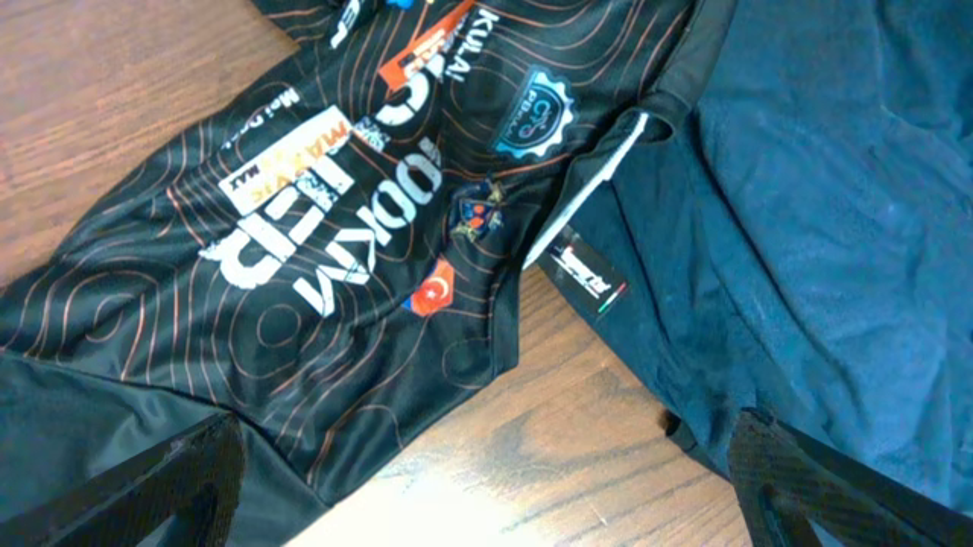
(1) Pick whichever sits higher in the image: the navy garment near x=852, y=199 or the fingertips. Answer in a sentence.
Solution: In the image, the navy garment near x=852, y=199 appears higher than the fingertips.
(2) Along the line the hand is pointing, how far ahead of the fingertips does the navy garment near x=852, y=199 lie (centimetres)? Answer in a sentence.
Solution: The forward offset of the navy garment near x=852, y=199 from the gripper's fingertips along the approach axis is 17.8 centimetres.
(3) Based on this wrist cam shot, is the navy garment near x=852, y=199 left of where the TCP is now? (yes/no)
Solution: No.
